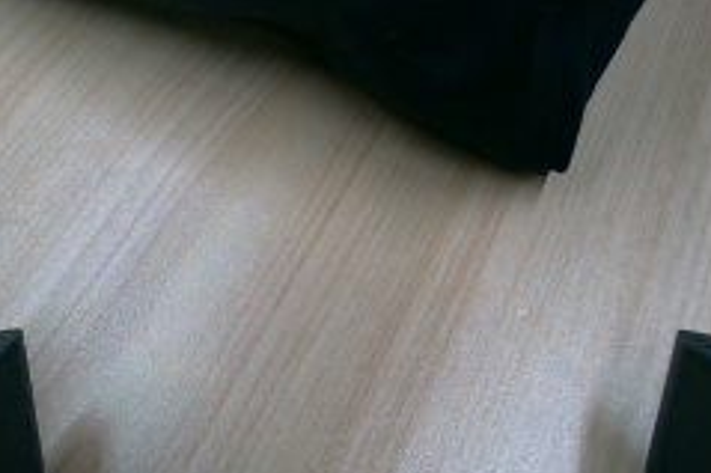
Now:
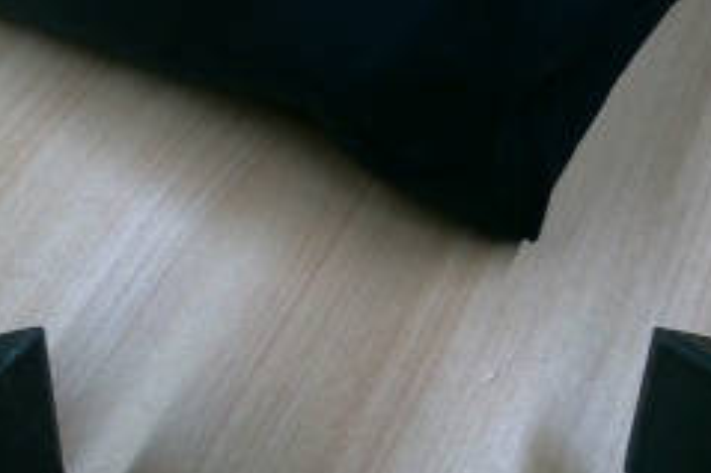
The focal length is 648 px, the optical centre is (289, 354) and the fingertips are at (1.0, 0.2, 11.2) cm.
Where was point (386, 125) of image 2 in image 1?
[410, 42]
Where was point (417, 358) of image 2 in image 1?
[445, 296]
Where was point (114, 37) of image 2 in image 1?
out of view
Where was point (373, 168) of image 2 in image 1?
[389, 101]
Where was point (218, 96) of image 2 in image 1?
[220, 38]
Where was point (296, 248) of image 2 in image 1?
[309, 188]
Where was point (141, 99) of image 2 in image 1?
[136, 44]
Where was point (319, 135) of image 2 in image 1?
[330, 74]
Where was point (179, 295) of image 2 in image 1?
[185, 238]
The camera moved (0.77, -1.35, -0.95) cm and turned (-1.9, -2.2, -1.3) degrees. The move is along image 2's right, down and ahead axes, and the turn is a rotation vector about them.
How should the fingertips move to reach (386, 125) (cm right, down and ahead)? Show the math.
Match in image 1: (410, 42)
Lens distortion: small
Without the rotation = (410, 42) rotated by (1.9, 2.2, 1.3) degrees = (446, 16)
Parallax in y = 16 − 125 = -109 px
Pixels from centre = 16 − 354 = -338 px
Depth = (focal length × move down − pixels from centre × move ahead) / parallax = (648 × (-1.35) − (-338) × (-0.95)) / (-109) = (-874.8 − 321.1) / (-109) = -1195.9 / (-109) = 11.0 cm
Right of the camera = (x − centre x) × depth / focal length = (386 − 289) × 11.0 / 648 = 1.6 cm
Down from the camera = (y − centre y) × depth / focal length = (125 − 354) × 11.0 / 648 = -3.9 cm
Offset = (right, down, depth) − fingertips = (1.6, -3.9, 11.0) − (1.0, 0.2, 11.2) = (0.6, -4.1, -0.2) cm
Between the fingers? no
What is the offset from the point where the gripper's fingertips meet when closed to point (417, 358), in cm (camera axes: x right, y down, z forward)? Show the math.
Match in image 1: (445, 296)
Lens distortion: small
Without the rotation = (445, 296) rotated by (1.9, 2.2, 1.3) degrees = (474, 277)
Parallax in y = 277 − 358 = -81 px
Pixels from centre = 277 − 354 = -77 px
Depth = (focal length × move down − pixels from centre × move ahead) / parallax = (648 × (-1.35) − (-77) × (-0.95)) / (-81) = (-874.8 − 73.15) / (-81) = -947.95 / (-81) = 11.7 cm
Right of the camera = (x − centre x) × depth / focal length = (417 − 289) × 11.7 / 648 = 2.3 cm
Down from the camera = (y − centre y) × depth / focal length = (358 − 354) × 11.7 / 648 = 0.1 cm
Offset = (right, down, depth) − fingertips = (2.3, 0.1, 11.7) − (1.0, 0.2, 11.2) = (1.3, -0.1, 0.5) cm
Between the fingers? maybe
